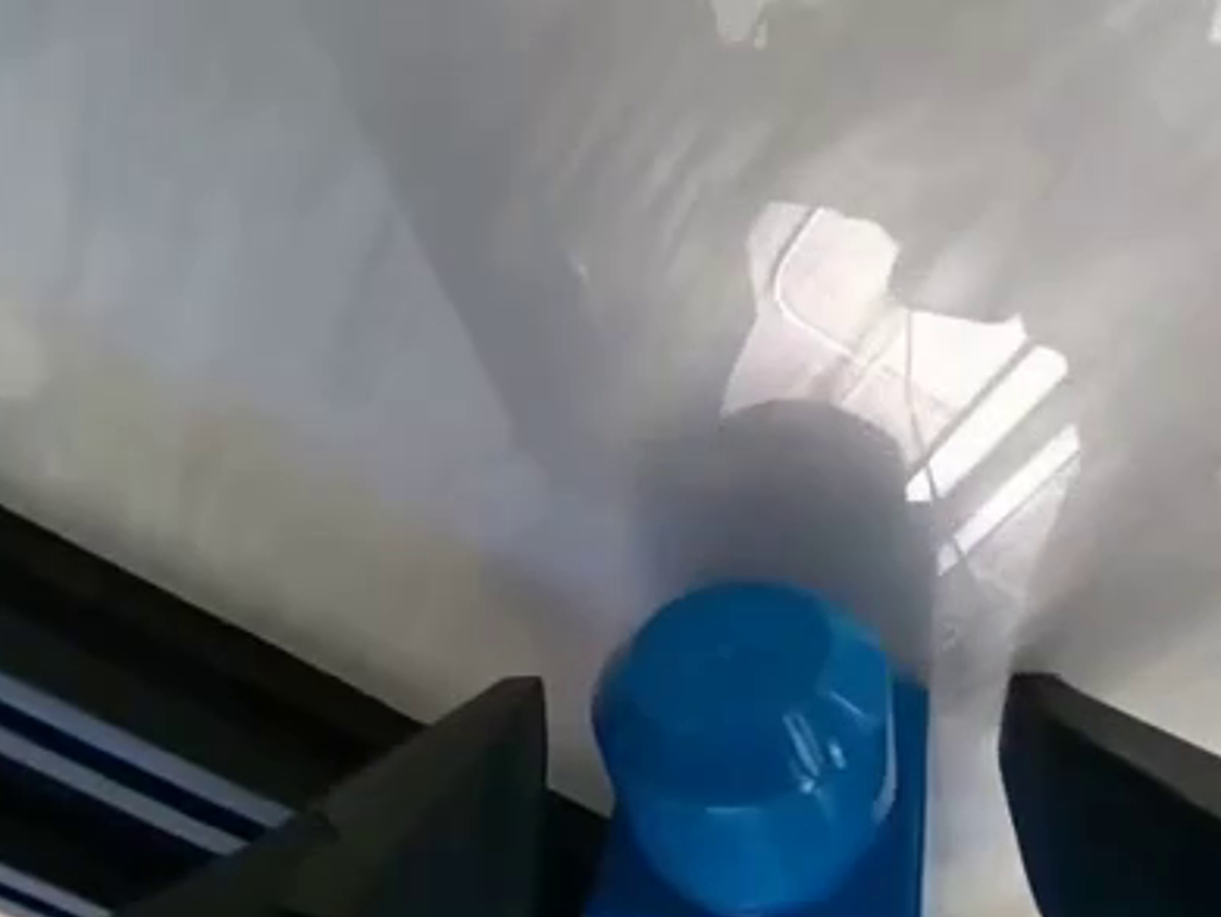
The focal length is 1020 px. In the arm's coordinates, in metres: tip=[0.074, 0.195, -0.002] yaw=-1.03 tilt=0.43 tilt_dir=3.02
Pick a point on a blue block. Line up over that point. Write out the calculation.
Blue block: pixel (759, 827)
Going straight down, the gripper lands at: (773, 735)
Offset right in the picture ≈ 0.002 m
Offset up in the picture ≈ 0.015 m, ignoring height (the point only appears below the landing spot because of the viewpoint)
Picture right, in the arm's axes = (cos(yaw), sin(yaw)) = (cos(-1.03), sin(-1.03)) = (0.515, -0.857)
Picture up, in the arm's axes = (-sin(yaw), cos(yaw)) = (0.857, 0.515)
Move = offset right · picture right + offset up · picture up = 0.002 · (0.515, -0.857) + 0.015 · (0.857, 0.515) = (0.014, 0.006) m
Goal = tip + move = (0.074, 0.195) + (0.014, 0.006) = (0.088, 0.201) m
Distance to move = √(0.014² + 0.006²) = 0.015 m
Already lined up (within 0.02 m)? 0.015 < 0.02, so yes
